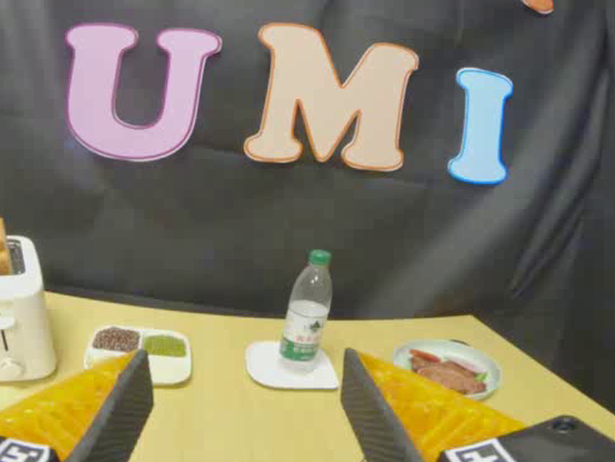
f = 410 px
### Depth check: which is nearer the camera, the small white dish located at (171, 368) or the pale wooden tabletop located at (229, 430)?
(A) the pale wooden tabletop (B) the small white dish
(A) the pale wooden tabletop

### Depth check: which is nearer the camera, the cream toaster located at (0, 307) or the small plate located at (450, 368)?
(A) the small plate (B) the cream toaster
(B) the cream toaster

### Depth check: which is nearer the camera, the white coaster located at (289, 369) or the spot at (425, 49)?
(A) the white coaster located at (289, 369) (B) the spot at (425, 49)
(A) the white coaster located at (289, 369)

### Depth check: which is nearer the camera, the spot at (329, 430) or the spot at (328, 184)?
(A) the spot at (328, 184) (B) the spot at (329, 430)
(B) the spot at (329, 430)

